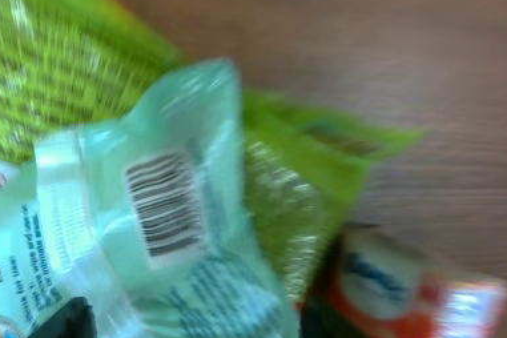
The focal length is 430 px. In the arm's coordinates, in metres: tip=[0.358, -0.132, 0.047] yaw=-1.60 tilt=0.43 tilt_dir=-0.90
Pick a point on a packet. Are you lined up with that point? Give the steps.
Packet: pixel (422, 305)
Spot straight below the gripper: (142, 235)
Offset right in the picture ≈ 0.081 m
Offset up in the picture ≈ -0.017 m
Picture right, in the arm's axes = (cos(yaw), sin(yaw)) = (cos(-1.60), sin(-1.60)) = (-0.029, -1.000)
Picture up, in the arm's axes = (-sin(yaw), cos(yaw)) = (1.000, -0.029)
Move = offset right × picture right + offset up × picture up = 0.081 × (-0.029, -1.000) + (-0.017) × (1.000, -0.029) = (-0.019, -0.081) m
Target = tip + move = (0.358, -0.132) + (-0.019, -0.081) = (0.339, -0.213) m
Length of the move = √((-0.019)² + (-0.081)²) = 0.083 m
Lined up (within 0.02 m)? 0.083 ≥ 0.02, so no
